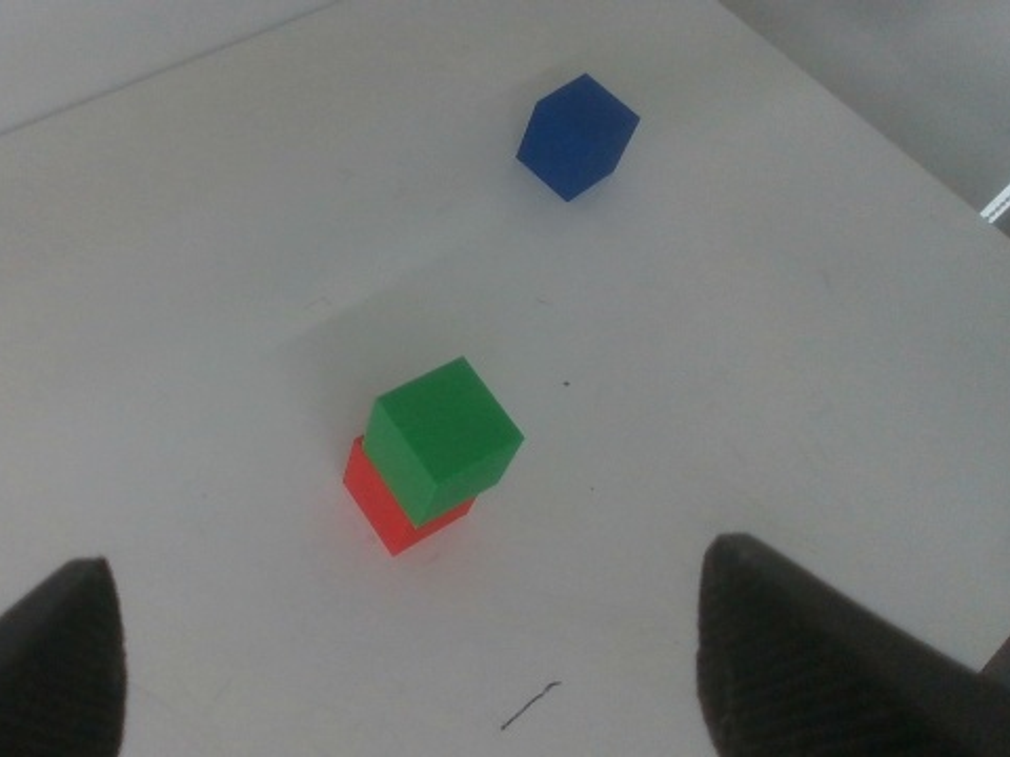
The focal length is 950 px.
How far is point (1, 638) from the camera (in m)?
0.10
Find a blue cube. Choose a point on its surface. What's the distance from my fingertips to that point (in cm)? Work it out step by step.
Where the fingertips would meet: pixel (425, 611), depth ≈ 11.9 cm
Blue cube: pixel (575, 137), depth ≈ 62.0 cm
Ahead = object depth − fingertip depth = 62.0 − 11.9 = 50.1 cm
Right of the fingertips ≈ 11.3 cm
Down from the fingertips ≈ -18.8 cm
Straight-line distance = √(ahead² + right² + down²) = √(50.1² + 11.3² + (-18.8)²) = 54.7 cm
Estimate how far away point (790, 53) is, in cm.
93.4
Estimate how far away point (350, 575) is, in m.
0.49
